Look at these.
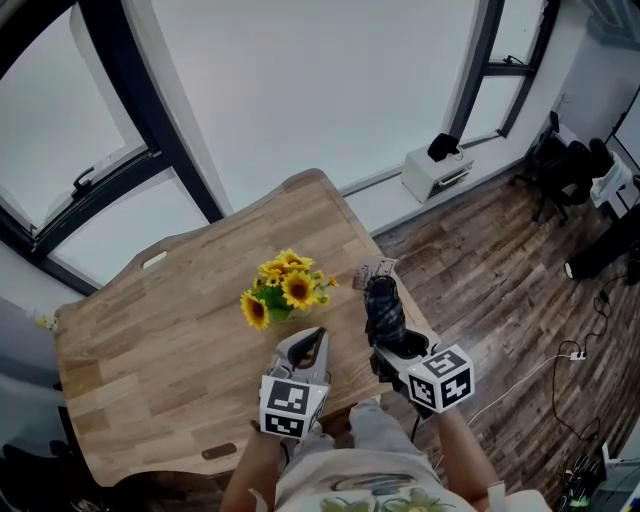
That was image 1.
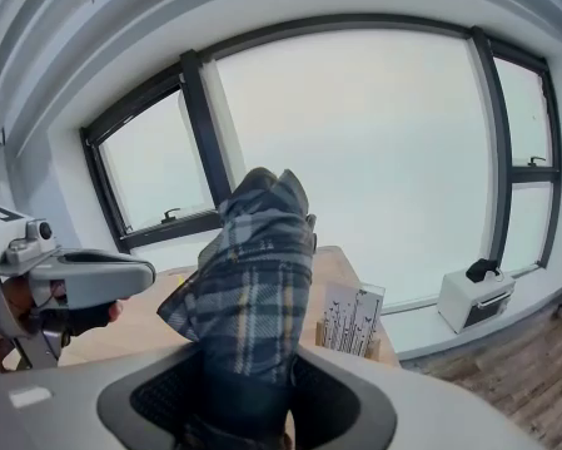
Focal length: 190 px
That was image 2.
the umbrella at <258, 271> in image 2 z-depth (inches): 3.4
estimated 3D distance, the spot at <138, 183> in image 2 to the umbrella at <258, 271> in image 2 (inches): 51.2
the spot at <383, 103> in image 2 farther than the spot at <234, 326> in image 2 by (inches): 29.7
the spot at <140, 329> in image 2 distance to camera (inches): 15.5
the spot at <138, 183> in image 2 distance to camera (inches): 39.0
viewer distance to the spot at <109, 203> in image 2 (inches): 37.9
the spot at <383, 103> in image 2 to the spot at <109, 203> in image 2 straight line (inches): 67.3
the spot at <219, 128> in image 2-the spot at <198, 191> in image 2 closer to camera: spot at <219, 128> in image 2
